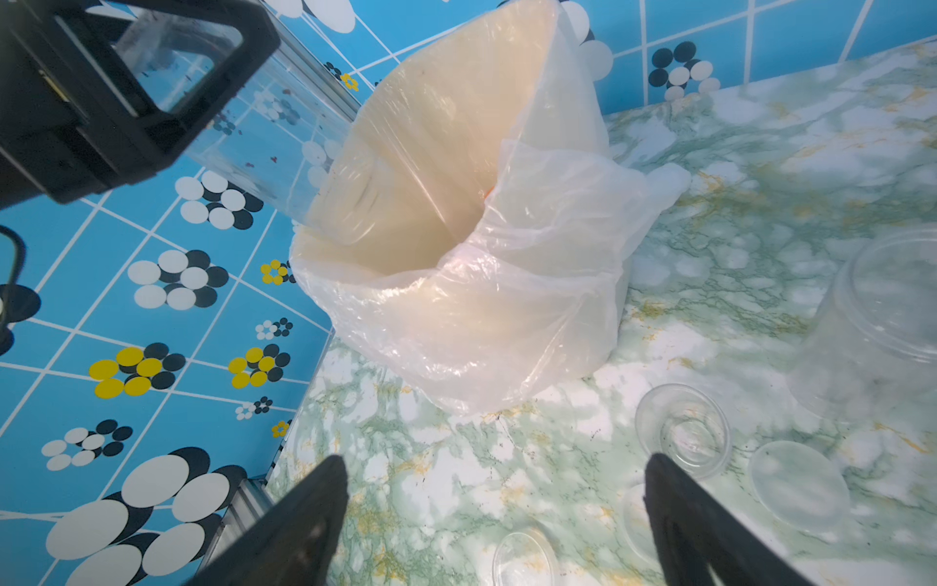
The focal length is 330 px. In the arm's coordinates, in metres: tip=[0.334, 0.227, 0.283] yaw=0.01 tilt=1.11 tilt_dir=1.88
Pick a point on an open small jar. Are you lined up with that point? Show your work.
Open small jar: at (682, 429)
Where the gripper would land if lowered vertically: (641, 499)
Offset right in the picture: about 0.045 m
Offset up in the picture: about 0.050 m
Picture right, in the arm's axes = (cos(yaw), sin(yaw)) = (cos(0.01), sin(0.01)) = (1.000, 0.010)
Picture up, in the arm's axes = (-sin(yaw), cos(yaw)) = (-0.010, 1.000)
Move = offset right * picture right + offset up * picture up = 0.045 * (1.000, 0.010) + 0.050 * (-0.010, 1.000) = (0.044, 0.050) m
New position = tip + move = (0.334, 0.227) + (0.044, 0.050) = (0.378, 0.277) m
Distance to move = sqrt(0.044^2 + 0.050^2) = 0.067 m
Lined up (within 0.02 m)? 0.067 >= 0.02, so no
